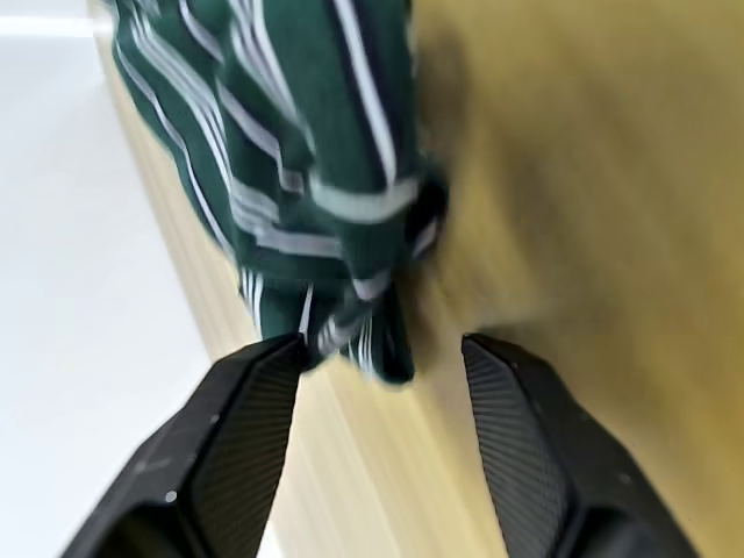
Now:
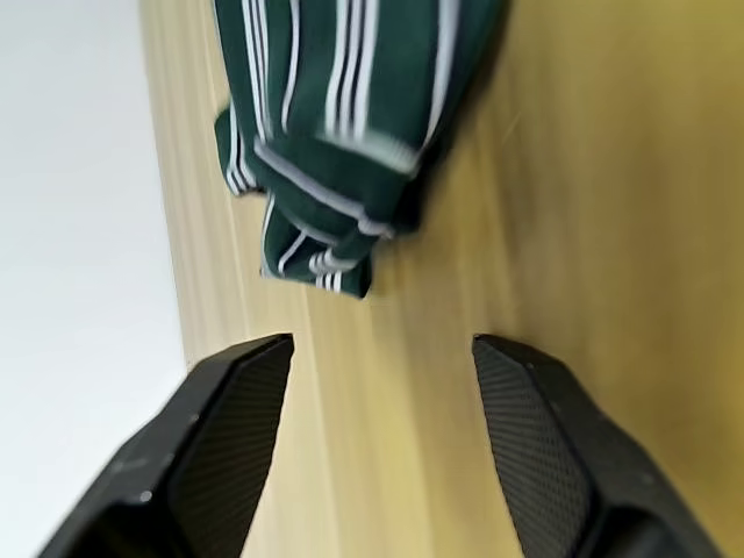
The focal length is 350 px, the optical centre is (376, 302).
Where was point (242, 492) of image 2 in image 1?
on the gripper
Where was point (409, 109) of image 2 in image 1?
moved
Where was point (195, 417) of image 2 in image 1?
on the gripper
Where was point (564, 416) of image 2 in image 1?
on the gripper
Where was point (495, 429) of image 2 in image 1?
on the gripper
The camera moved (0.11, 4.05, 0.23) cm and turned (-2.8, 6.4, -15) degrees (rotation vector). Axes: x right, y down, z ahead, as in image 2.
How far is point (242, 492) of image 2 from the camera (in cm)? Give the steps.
Match in image 1: it moves with the camera, so can't triangulate
Depth by eye ~ 7.0 cm
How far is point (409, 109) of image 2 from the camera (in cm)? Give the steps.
Match in image 1: it moved, so can't triangulate
Depth by eye ~ 9.1 cm
